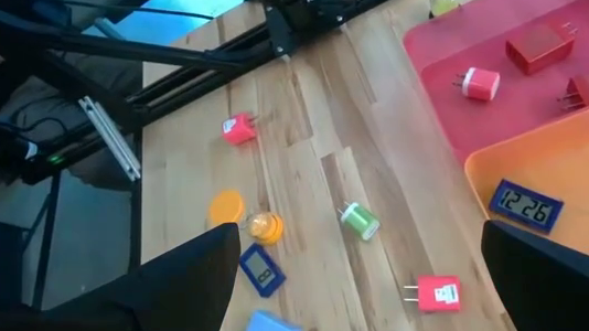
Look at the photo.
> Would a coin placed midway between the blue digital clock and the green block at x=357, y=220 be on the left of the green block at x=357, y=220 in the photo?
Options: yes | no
no
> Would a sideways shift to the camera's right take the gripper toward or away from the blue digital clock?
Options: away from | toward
toward
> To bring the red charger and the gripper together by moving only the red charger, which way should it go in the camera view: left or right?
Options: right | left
left
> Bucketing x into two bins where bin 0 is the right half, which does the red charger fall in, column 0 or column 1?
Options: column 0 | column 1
column 0
